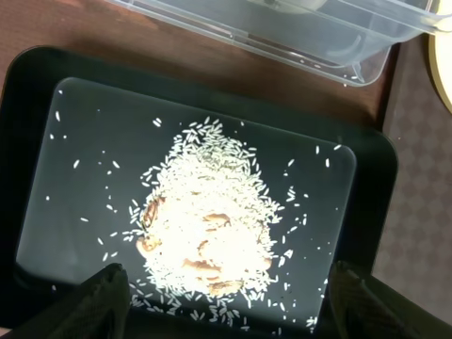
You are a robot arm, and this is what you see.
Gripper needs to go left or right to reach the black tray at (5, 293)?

left

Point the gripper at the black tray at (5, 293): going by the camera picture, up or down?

down

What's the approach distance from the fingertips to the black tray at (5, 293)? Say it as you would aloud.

nine centimetres

